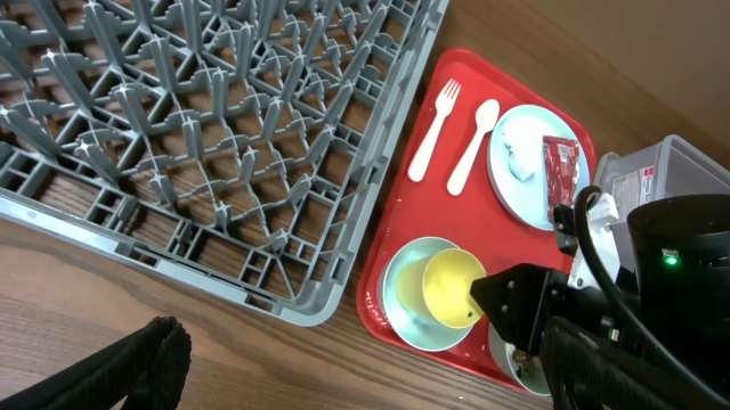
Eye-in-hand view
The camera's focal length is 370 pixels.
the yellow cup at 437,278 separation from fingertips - 27 centimetres
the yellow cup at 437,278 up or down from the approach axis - down
